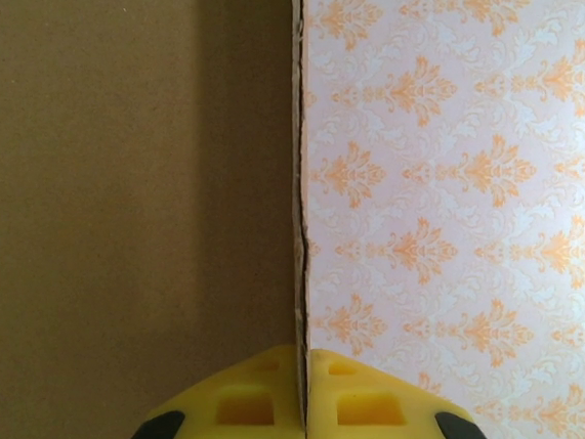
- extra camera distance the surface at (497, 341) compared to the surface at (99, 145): 0.213 metres
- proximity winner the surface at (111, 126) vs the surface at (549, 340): the surface at (111, 126)
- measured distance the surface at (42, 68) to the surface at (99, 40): 0.020 metres
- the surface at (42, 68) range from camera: 0.131 metres
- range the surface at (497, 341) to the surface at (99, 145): 0.349 metres
